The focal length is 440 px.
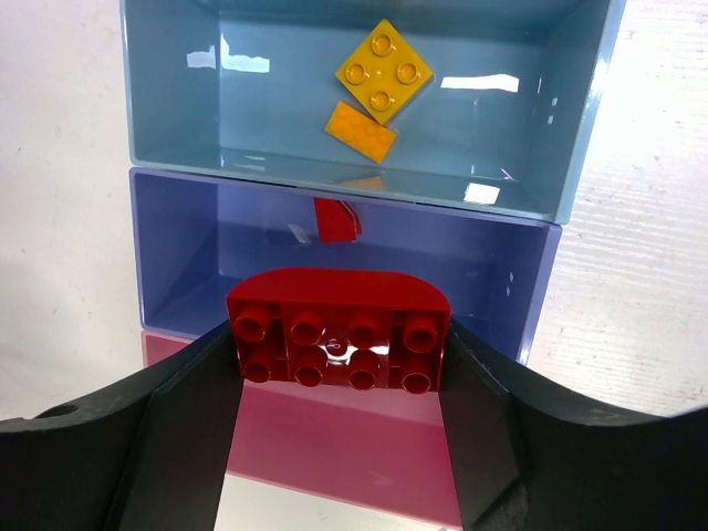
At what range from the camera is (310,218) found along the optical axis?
0.24 meters

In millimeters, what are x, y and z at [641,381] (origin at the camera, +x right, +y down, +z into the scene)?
(153, 60, 232)

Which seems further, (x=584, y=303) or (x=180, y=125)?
(x=584, y=303)

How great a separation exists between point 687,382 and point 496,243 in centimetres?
12.6

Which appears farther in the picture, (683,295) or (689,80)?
(683,295)

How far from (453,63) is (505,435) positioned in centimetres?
17.6

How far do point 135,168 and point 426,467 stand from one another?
20.0cm

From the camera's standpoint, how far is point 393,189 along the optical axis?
16.5cm

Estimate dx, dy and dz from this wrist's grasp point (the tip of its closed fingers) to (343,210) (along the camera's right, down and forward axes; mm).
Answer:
(-1, -48, 69)

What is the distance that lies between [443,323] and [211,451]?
0.225 feet

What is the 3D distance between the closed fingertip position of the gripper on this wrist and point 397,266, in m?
0.09

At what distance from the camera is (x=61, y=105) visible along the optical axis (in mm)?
251

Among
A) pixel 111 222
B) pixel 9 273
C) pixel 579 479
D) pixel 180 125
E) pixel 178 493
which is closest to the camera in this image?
pixel 579 479

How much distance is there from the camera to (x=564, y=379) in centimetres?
24.1

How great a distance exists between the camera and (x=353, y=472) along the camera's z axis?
0.730ft

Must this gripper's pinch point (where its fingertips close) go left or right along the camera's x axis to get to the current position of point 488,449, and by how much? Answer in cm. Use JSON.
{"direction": "right", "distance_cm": 3.2}

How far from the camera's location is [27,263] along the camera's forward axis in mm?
294

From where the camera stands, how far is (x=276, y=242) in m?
0.25

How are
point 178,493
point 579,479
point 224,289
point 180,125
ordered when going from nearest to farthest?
point 579,479, point 178,493, point 180,125, point 224,289

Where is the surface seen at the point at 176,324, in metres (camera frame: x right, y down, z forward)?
(-0.084, 0.026, 0.202)

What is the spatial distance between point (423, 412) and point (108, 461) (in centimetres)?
21.9

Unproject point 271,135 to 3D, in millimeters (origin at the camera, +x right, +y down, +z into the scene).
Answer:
(-44, -69, 227)

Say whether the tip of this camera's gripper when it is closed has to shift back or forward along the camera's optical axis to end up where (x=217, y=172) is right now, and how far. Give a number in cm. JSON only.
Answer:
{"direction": "forward", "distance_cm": 1.9}

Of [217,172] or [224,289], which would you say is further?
[224,289]

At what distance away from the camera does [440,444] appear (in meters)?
0.25

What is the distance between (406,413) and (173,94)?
0.693 feet

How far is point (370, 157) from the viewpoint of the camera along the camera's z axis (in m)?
0.21
